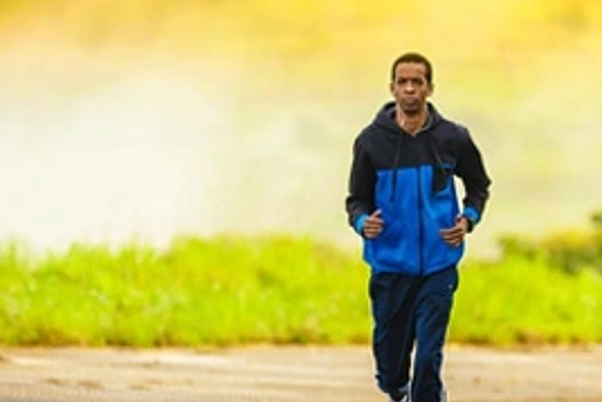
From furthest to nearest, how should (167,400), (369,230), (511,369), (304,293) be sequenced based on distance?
(304,293), (511,369), (167,400), (369,230)

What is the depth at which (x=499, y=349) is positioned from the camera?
184ft

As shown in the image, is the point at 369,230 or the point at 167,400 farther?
the point at 167,400

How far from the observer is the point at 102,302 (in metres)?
53.1

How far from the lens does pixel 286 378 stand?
45.6 m

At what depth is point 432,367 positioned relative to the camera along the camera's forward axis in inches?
949

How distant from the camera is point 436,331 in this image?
23.9 meters

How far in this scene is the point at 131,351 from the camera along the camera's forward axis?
159 feet

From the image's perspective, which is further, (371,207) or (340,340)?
(340,340)

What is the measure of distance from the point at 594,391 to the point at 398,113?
2366 centimetres

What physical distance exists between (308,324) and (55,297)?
3201 millimetres

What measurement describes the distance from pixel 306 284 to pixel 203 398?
21.2m

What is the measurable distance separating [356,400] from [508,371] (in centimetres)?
876

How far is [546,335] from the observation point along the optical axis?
5872 centimetres

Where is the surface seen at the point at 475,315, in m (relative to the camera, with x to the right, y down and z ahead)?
(1.94, 1.28, 58.99)

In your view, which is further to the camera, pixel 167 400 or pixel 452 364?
pixel 452 364

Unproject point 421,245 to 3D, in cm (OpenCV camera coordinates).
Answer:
(54, 20, 2368)

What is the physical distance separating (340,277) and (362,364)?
12.7 metres

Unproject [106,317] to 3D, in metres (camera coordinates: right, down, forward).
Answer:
(-1.86, 1.12, 50.54)

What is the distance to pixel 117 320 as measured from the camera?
166 feet

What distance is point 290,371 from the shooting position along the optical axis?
4715 centimetres

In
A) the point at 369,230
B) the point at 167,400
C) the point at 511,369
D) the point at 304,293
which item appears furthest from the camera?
the point at 304,293

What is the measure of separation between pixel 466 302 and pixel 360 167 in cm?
3644
